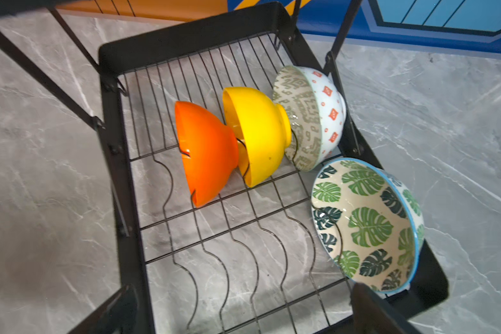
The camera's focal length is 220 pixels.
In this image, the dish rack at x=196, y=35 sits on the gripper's left.
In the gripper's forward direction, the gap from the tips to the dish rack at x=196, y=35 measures 33 cm.
